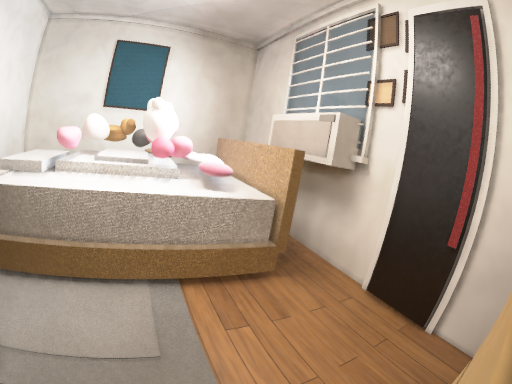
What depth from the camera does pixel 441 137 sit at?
3.929 feet

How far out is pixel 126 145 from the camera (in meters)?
3.243

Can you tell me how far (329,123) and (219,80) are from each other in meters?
2.491

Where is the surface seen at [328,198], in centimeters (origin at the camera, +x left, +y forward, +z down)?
(-68.0, 221.7, 6.1)

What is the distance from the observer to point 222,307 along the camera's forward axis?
4.291 feet

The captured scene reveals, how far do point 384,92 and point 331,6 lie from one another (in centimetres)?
135.0

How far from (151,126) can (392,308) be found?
7.845ft

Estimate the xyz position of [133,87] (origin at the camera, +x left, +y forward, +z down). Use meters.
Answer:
(1.804, 3.048, -1.539)

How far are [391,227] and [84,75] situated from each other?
414.8 centimetres

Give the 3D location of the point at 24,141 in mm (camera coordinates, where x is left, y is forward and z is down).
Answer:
(3498, 2439, -763)

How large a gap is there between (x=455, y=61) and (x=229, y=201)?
1.783m

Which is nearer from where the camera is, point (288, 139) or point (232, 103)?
point (288, 139)

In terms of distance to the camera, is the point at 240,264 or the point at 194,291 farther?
the point at 240,264

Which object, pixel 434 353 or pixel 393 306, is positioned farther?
pixel 393 306

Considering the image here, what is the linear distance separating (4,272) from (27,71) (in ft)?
9.877

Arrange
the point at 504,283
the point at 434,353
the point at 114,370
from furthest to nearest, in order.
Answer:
the point at 434,353 → the point at 504,283 → the point at 114,370

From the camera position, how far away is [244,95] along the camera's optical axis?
12.661 feet

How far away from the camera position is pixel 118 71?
113.25 inches

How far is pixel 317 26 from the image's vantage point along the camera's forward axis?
7.510 feet

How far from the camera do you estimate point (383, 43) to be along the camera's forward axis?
5.231ft

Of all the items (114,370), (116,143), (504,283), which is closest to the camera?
(114,370)

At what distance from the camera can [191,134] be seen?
365.0 centimetres

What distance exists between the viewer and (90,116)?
1.772 metres
